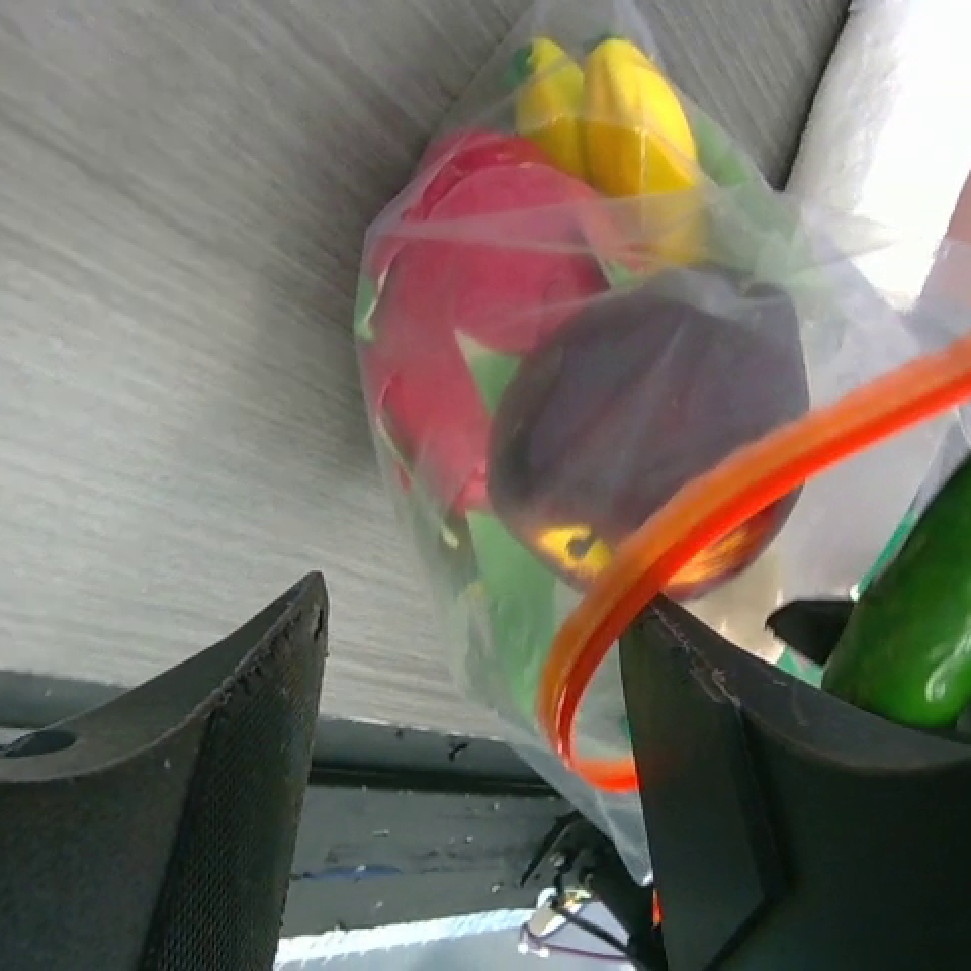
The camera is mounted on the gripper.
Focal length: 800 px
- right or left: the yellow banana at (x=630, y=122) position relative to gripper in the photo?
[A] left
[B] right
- B
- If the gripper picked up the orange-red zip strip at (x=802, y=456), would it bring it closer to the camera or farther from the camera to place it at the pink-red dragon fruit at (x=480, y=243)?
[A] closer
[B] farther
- B
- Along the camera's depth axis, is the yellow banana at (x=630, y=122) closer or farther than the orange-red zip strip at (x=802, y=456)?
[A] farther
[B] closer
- A
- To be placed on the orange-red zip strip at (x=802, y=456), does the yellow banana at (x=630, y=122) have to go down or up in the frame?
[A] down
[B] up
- A
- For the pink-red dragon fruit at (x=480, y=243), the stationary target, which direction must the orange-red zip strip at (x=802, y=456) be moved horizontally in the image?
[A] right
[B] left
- B
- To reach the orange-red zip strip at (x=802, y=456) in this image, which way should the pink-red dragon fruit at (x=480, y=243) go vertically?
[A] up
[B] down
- B
